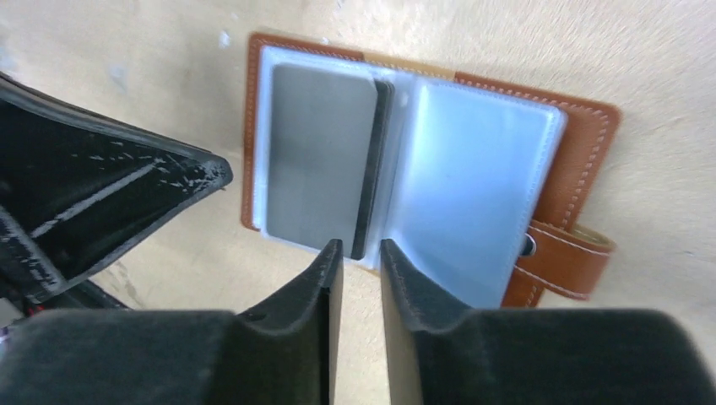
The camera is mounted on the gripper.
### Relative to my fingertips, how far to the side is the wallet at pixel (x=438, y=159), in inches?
Right 1.2 in.

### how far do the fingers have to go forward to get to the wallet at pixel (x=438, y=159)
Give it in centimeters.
About 2.3 cm.

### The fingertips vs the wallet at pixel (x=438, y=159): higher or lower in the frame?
Lower.

